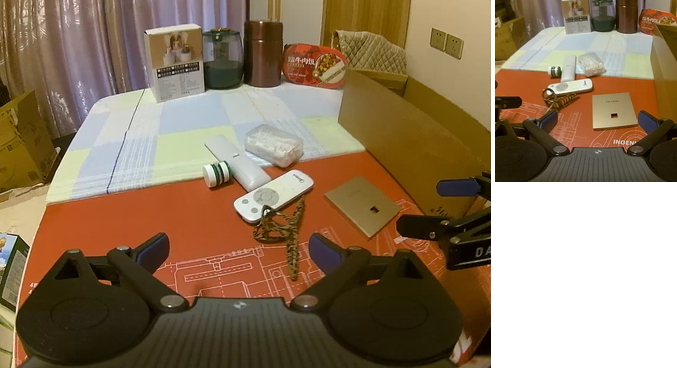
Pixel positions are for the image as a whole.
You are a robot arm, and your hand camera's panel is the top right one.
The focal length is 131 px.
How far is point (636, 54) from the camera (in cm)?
44.0
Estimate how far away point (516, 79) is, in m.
0.38
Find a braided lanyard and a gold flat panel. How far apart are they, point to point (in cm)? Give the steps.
Braided lanyard: pixel (559, 98), depth ≈ 27.7 cm
Gold flat panel: pixel (614, 110), depth ≈ 25.9 cm
Difference in the image plane ≈ 11.9 cm
Depth difference = 27.7 - 25.9 = 1.8 cm
Distance = √(difference in the image plane² + depth difference²) = √(11.9² + 1.8²) = 12.0 cm
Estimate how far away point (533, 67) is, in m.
0.42
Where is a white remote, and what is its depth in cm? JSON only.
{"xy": [570, 86], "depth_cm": 31.7}
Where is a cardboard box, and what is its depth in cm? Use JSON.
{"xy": [668, 71], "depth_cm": 20.3}
